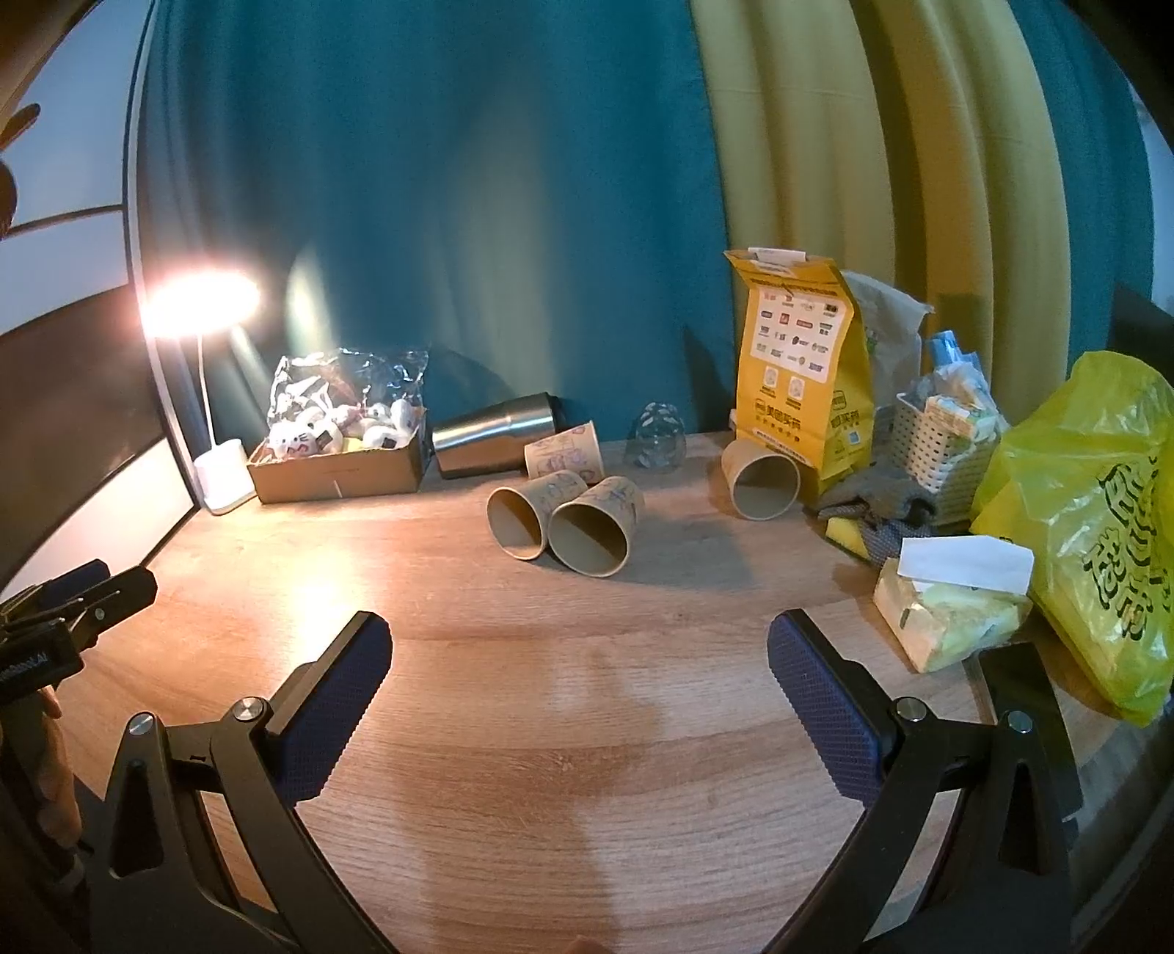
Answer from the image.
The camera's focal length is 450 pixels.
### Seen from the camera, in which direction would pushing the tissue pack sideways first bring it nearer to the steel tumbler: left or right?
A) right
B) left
B)

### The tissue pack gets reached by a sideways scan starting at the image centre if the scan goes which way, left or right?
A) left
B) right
B)

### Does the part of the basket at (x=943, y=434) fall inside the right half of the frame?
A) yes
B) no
A)

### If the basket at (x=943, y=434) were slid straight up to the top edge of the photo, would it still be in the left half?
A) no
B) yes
A)

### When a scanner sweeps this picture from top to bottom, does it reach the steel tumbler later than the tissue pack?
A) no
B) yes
A)

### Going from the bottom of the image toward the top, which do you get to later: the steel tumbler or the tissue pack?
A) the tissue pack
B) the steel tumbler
B)

